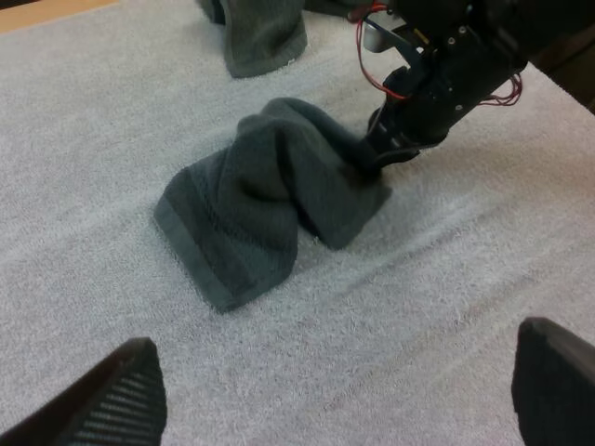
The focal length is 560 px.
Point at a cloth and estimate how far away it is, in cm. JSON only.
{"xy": [228, 213], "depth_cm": 45.3}
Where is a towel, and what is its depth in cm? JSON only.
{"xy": [265, 32], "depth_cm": 61.4}
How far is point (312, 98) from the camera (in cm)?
58.9
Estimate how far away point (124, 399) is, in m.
0.084
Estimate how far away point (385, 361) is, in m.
0.446
